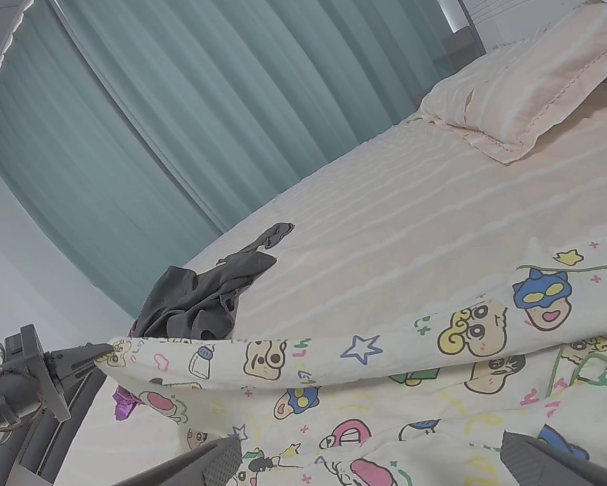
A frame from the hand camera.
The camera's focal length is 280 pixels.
The 3D distance between point column 254, row 147 and point column 194, row 234 comes to 73 cm.
Looking through the camera, point column 194, row 234 is about 192 cm away.
The depth of point column 254, row 147 is 161 cm.
In this photo, of point column 546, row 327 and point column 272, row 63, the one closer to the camera is point column 546, row 327.
Straight-line distance, point column 546, row 327 to point column 155, row 225: 218 cm.
Subtracting the depth of point column 185, row 106 from that of point column 155, row 225 gives 37 cm.
